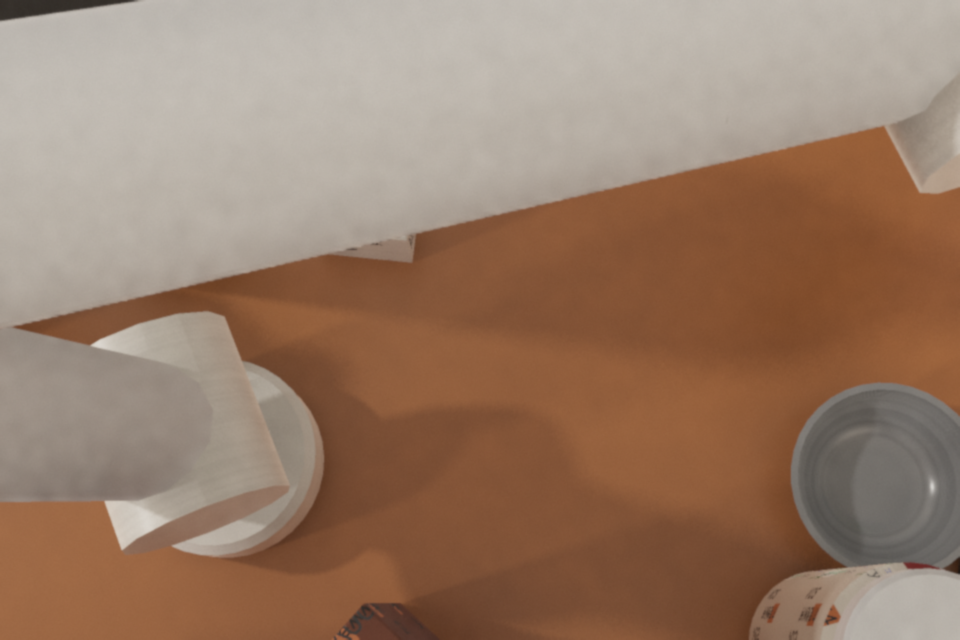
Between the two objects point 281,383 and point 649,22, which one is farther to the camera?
point 281,383

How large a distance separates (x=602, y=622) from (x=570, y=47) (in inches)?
14.69

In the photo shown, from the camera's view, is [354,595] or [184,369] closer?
[184,369]

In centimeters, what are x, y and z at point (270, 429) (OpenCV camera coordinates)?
(-9.0, 4.7, 52.6)

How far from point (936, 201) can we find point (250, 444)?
346mm

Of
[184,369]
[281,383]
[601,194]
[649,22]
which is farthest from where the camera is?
[601,194]

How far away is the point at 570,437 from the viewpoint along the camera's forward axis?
0.559 m

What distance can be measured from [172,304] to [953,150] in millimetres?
399

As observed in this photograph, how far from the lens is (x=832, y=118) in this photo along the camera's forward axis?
25.1 cm

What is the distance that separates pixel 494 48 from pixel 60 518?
41.5 centimetres

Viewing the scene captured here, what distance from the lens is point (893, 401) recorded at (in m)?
0.541

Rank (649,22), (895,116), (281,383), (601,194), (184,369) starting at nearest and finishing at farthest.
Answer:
(649,22) → (895,116) → (184,369) → (281,383) → (601,194)

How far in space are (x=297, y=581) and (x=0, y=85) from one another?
391 millimetres

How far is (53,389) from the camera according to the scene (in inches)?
13.14

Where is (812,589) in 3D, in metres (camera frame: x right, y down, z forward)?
(0.126, 0.102, 0.465)

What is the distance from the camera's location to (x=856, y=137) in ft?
1.936

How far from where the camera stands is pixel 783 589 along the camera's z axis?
51.4 centimetres

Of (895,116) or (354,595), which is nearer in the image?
(895,116)

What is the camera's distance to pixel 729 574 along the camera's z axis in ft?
1.787

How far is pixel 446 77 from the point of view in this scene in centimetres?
20.8

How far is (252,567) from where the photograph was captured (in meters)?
0.548

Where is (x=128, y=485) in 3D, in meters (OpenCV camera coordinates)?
(-0.113, 0.053, 0.393)

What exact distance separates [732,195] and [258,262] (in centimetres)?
40.7
